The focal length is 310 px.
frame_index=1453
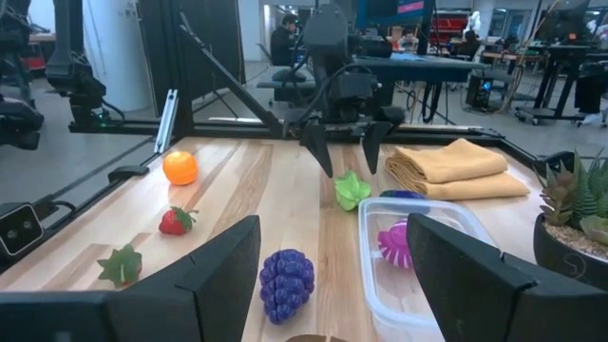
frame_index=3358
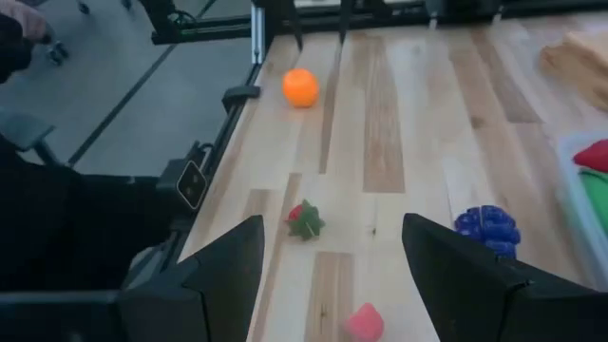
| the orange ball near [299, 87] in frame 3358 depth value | 43.7 cm. |
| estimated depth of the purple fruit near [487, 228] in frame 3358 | 25.0 cm. |
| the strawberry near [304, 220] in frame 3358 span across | 3.6 cm. |
